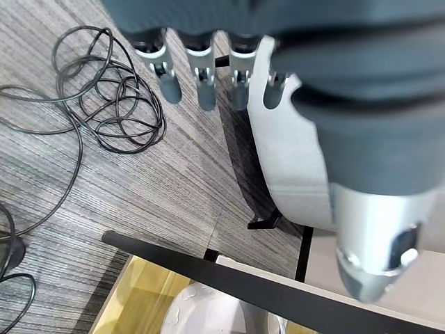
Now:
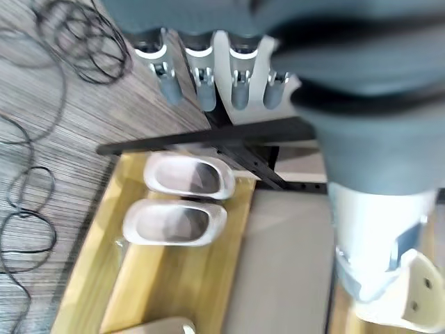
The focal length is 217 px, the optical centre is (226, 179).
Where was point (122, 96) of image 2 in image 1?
[148, 166]
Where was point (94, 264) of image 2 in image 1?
out of view
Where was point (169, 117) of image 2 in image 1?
[199, 189]
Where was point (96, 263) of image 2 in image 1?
out of view
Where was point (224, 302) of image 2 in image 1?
out of view
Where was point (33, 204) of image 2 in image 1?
[0, 323]
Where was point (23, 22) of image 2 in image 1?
[42, 79]
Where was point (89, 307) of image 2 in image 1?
out of view
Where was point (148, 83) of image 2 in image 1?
[181, 151]
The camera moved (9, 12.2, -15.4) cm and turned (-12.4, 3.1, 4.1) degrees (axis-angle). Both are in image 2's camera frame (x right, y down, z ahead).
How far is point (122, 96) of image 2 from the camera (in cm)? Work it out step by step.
In image 1: (148, 166)
Lens distortion: small
With the camera's turn undone = (148, 166) rotated by (12.4, -3.1, -4.1) degrees = (129, 123)
Parallax in y = 123 - 96 = 27 px
Pixels from centre = 123 - 179 = -56 px
Depth = (focal length × move down - pixels from centre × move ahead) / parallax = (217 × 12.2 - (-56) × (-15.4)) / 27 = (2647.4 - 862.4) / 27 = 1785 / 27 = 66.1 cm
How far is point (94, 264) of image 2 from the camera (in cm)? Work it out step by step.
In image 1: out of view, so can't triangulate
Depth ≈ 55.5 cm
